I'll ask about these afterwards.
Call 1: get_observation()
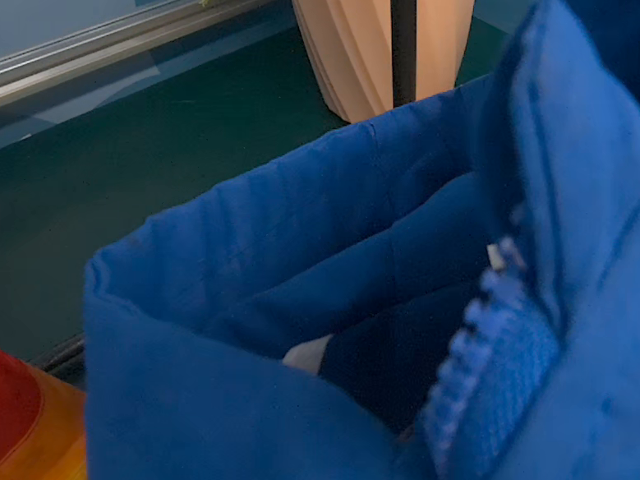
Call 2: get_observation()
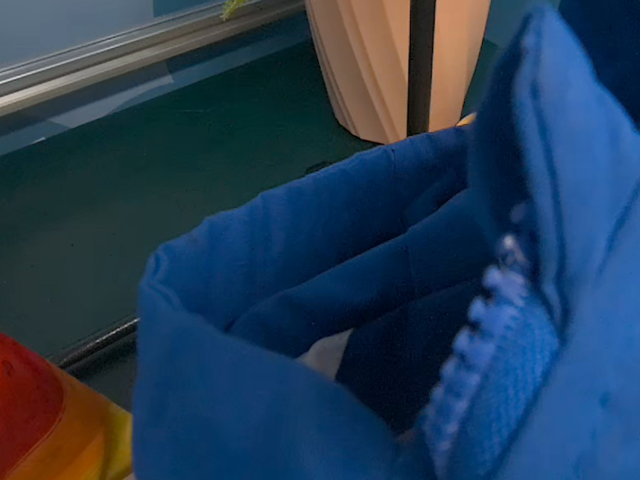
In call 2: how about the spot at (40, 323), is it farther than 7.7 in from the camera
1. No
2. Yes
2

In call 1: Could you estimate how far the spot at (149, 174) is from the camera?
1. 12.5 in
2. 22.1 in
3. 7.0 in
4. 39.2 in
2

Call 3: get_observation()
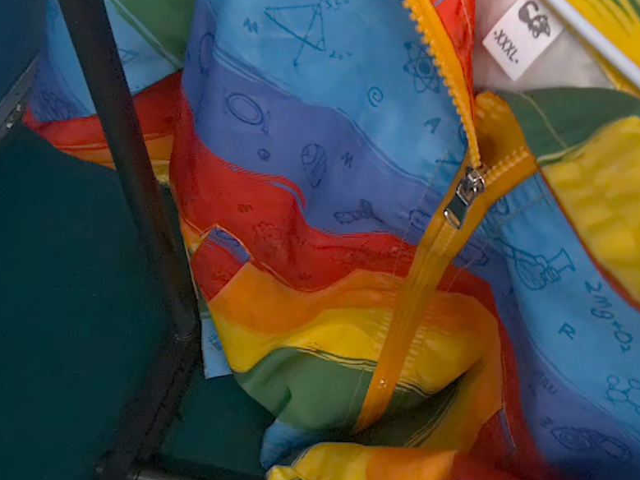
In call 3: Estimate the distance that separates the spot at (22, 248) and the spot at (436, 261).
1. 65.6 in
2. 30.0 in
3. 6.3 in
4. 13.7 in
4

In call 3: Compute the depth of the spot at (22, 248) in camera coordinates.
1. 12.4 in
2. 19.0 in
2

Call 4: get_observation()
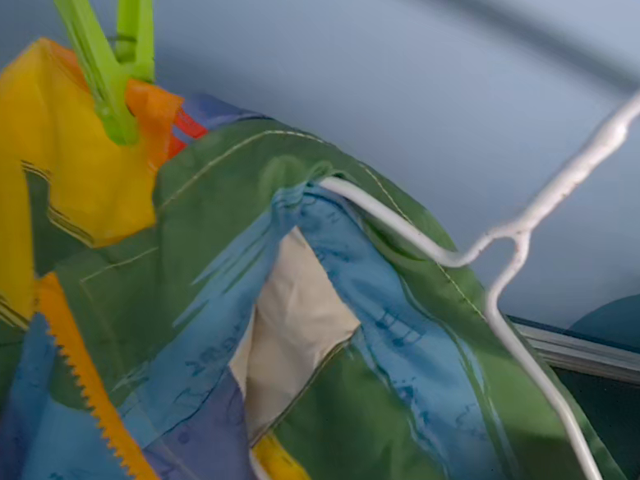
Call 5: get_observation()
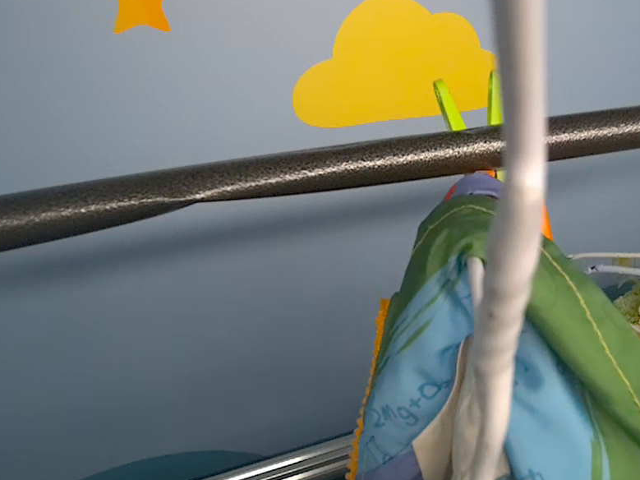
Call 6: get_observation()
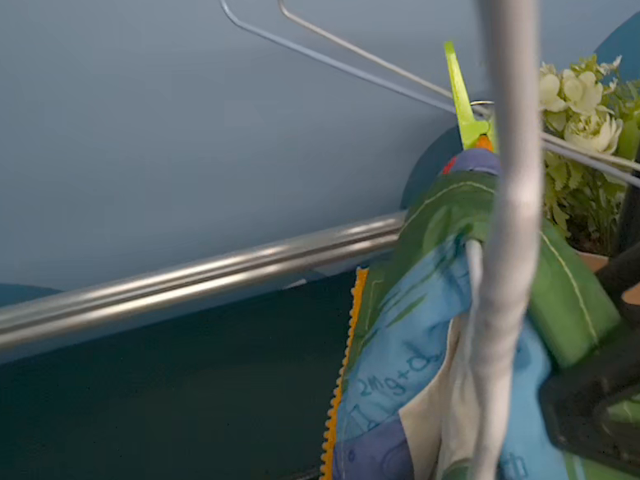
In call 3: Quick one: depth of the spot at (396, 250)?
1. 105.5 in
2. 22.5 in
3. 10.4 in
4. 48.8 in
3

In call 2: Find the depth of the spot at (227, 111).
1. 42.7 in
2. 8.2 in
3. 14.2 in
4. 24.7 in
4

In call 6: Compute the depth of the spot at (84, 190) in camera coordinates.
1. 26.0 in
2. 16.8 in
1

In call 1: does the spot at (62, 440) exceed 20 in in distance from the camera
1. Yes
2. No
2

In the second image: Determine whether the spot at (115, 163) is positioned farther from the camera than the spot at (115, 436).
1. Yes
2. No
1

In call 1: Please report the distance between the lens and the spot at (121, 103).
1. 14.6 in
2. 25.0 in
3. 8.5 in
2

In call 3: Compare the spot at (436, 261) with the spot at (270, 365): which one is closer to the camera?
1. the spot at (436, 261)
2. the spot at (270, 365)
1

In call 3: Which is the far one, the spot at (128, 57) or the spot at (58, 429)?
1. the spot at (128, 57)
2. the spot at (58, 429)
2

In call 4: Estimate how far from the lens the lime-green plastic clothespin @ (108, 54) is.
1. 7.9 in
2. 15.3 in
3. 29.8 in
1

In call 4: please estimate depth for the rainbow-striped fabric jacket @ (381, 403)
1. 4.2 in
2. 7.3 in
2

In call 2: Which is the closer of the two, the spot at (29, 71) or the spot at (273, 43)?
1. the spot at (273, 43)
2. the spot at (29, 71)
2

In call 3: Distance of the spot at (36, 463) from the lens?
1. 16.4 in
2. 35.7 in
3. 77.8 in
1

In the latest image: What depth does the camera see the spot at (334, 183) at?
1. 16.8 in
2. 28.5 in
2

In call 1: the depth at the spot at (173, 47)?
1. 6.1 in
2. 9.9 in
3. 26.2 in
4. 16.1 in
3

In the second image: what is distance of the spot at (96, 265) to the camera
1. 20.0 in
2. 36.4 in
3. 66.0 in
1

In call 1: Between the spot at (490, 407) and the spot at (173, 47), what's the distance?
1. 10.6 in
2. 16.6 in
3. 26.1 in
3

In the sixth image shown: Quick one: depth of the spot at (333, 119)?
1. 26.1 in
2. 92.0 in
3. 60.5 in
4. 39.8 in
1

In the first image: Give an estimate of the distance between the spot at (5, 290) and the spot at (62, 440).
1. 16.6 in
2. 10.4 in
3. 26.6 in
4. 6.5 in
2

